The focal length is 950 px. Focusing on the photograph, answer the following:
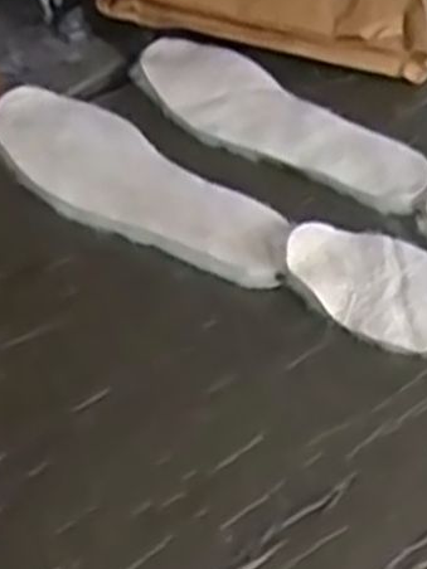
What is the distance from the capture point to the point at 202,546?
57.5cm

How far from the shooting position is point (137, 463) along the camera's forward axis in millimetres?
606

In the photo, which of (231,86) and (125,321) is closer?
(125,321)

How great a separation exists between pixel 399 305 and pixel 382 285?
21 mm

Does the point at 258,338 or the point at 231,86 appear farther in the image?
the point at 231,86

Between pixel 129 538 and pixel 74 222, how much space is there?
26.0 cm

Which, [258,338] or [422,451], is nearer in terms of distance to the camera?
[422,451]

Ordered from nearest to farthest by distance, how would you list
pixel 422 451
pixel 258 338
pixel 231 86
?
pixel 422 451 < pixel 258 338 < pixel 231 86

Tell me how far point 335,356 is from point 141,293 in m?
0.145

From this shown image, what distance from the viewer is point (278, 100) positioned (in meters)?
0.813

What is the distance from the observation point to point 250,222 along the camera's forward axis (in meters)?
0.719

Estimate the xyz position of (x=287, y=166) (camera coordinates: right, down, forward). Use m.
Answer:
(0.059, -0.092, 0.762)

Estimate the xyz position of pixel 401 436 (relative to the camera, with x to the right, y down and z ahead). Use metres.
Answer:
(0.126, 0.102, 0.627)

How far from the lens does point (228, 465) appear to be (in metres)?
0.612

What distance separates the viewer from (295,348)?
0.673 metres

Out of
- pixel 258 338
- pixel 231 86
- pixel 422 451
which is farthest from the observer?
pixel 231 86

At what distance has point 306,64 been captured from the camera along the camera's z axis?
2.816 feet

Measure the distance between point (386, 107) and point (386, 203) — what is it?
119mm

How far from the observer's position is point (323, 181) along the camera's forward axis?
2.488 ft

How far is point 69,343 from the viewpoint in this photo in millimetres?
661

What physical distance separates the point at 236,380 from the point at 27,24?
402mm

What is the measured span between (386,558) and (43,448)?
22.7cm

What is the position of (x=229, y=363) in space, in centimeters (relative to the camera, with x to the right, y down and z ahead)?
(1.1, 5.5, 66.2)
